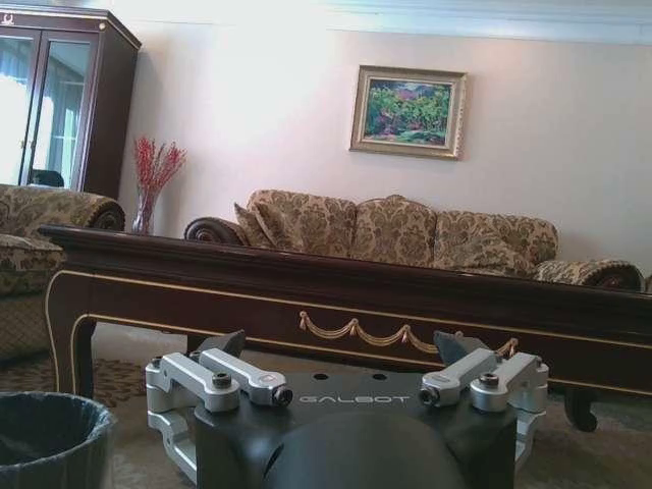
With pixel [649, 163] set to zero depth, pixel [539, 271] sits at -1.3 feet.
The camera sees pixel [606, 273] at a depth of 6.1 feet.
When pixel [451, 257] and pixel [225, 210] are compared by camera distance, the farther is pixel [225, 210].
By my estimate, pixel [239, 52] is 10.2 feet from the camera.
